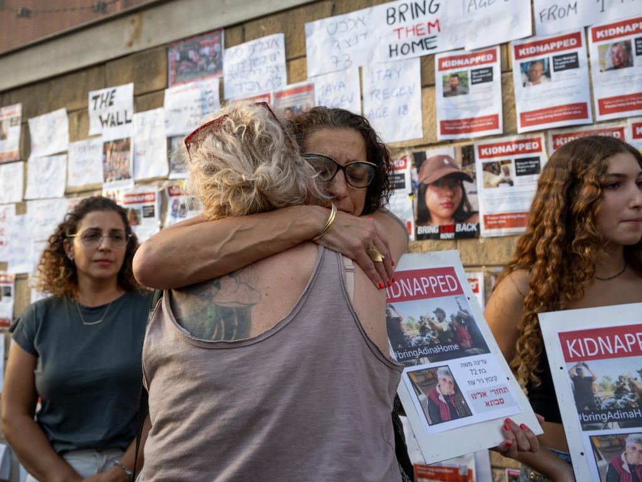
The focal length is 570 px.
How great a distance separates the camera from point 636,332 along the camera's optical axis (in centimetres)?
175

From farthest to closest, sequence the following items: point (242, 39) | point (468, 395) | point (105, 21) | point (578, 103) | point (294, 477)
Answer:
point (105, 21), point (242, 39), point (578, 103), point (468, 395), point (294, 477)

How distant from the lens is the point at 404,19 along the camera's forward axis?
3.00 meters

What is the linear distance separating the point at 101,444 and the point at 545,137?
2.36 m

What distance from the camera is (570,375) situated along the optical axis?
5.77 feet

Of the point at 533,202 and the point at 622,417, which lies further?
the point at 533,202

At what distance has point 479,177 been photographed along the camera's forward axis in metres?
2.78

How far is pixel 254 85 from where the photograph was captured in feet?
11.5

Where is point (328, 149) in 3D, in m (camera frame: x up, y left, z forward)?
(0.25, -0.02, 1.60)

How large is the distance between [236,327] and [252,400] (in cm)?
15

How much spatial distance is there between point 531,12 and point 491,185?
0.81 meters

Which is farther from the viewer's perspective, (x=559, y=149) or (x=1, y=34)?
(x=1, y=34)

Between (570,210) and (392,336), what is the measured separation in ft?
2.78

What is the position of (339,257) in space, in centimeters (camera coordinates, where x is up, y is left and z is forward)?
(-4, -4, 122)

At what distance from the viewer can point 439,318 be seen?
1.73 meters

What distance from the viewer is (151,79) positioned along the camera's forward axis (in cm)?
398

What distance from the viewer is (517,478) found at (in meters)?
2.65

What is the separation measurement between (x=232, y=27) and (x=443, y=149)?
5.42 feet

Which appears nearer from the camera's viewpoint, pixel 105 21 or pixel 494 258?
pixel 494 258

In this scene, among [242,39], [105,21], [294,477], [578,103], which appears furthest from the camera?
[105,21]

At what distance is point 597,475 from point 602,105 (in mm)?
1573

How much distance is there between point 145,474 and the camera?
1235mm

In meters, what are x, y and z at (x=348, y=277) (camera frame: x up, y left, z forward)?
(-0.08, -0.06, 1.19)
